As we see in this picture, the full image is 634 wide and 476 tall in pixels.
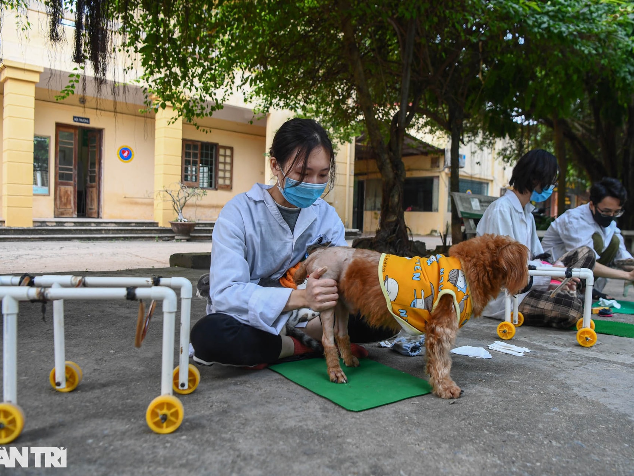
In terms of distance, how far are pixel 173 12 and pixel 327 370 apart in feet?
13.7

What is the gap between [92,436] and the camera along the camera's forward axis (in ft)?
5.64

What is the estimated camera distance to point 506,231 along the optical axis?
3.62 meters

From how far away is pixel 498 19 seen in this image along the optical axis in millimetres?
6588

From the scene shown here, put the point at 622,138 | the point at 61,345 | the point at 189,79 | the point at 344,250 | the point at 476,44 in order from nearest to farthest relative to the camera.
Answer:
the point at 61,345 → the point at 344,250 → the point at 189,79 → the point at 476,44 → the point at 622,138

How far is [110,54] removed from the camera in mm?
3499

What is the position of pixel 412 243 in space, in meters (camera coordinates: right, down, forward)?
(1.80, 0.10, 8.78)

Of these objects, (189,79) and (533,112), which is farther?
(533,112)

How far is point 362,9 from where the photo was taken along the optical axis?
6.42 meters

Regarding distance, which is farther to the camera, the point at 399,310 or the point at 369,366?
the point at 369,366

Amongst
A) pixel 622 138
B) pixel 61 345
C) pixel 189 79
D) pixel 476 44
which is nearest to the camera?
pixel 61 345

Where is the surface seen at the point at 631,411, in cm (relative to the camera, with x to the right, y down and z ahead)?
(144, 80, 213)

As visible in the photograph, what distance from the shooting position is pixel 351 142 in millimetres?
13747

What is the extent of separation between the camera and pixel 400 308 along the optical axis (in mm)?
2249

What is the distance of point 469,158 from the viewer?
2259 cm

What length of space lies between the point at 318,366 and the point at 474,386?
0.84 metres

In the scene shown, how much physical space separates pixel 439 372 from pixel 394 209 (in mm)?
6136

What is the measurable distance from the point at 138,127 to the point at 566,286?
13338 millimetres

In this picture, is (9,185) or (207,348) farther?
(9,185)

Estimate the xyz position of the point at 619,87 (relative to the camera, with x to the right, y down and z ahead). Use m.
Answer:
(5.20, -2.58, 7.96)

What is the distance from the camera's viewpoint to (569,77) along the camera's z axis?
25.8 feet

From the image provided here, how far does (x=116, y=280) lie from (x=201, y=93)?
6.61 m

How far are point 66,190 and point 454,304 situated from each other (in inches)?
552
